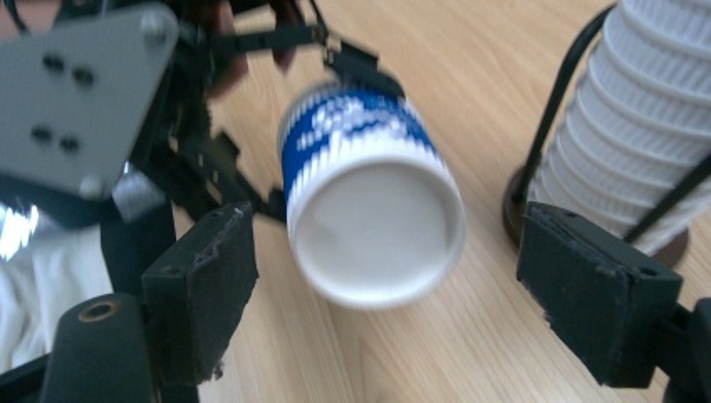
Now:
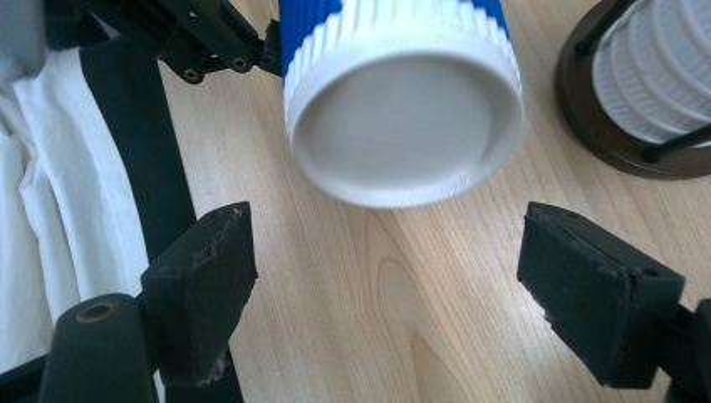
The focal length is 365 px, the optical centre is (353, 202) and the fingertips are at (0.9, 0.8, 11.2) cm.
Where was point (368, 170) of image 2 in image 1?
[354, 269]
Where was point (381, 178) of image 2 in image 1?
[365, 277]
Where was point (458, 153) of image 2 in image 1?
[424, 256]
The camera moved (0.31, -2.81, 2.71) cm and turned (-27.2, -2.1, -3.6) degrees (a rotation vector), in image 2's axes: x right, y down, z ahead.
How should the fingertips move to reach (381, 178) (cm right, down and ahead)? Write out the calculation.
In image 1: (365, 277)
Lens distortion: small
Corrected for the turn = (365, 277) rotated by (27.2, 2.1, 3.6) degrees = (380, 101)
Parallax in y = 101 - 178 = -77 px
Pixels from centre = 101 - 202 = -101 px
Depth = (focal length × move down - pixels from centre × move ahead) / parallax = (365 × (-2.81) - (-101) × 2.71) / (-77) = (-1025.65 - (-273.71)) / (-77) = -751.94 / (-77) = 9.8 cm
Right of the camera = (x - centre x) × depth / focal length = (381 - 353) × 9.8 / 365 = 0.8 cm
Down from the camera = (y - centre y) × depth / focal length = (178 - 202) × 9.8 / 365 = -0.6 cm
From the fingertips = (right, down, depth) - fingertips = (0.8, -0.6, 9.8) - (0.9, 0.8, 11.2) = (-0.1, -1.4, -1.4) cm
Between the fingers? no
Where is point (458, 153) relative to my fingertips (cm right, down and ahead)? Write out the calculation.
In image 1: (424, 256)
Lens distortion: small
Corrected for the turn = (424, 256) rotated by (27.2, 2.1, 3.6) degrees = (444, 83)
Parallax in y = 83 - 153 = -70 px
Pixels from centre = 83 - 202 = -119 px
Depth = (focal length × move down - pixels from centre × move ahead) / parallax = (365 × (-2.81) - (-119) × 2.71) / (-70) = (-1025.65 - (-322.49)) / (-70) = -703.16 / (-70) = 10.0 cm
Right of the camera = (x - centre x) × depth / focal length = (458 - 353) × 10.0 / 365 = 2.9 cm
Down from the camera = (y - centre y) × depth / focal length = (153 - 202) × 10.0 / 365 = -1.3 cm
From the fingertips = (right, down, depth) - fingertips = (2.9, -1.3, 10.0) - (0.9, 0.8, 11.2) = (2.0, -2.1, -1.2) cm
Between the fingers? no
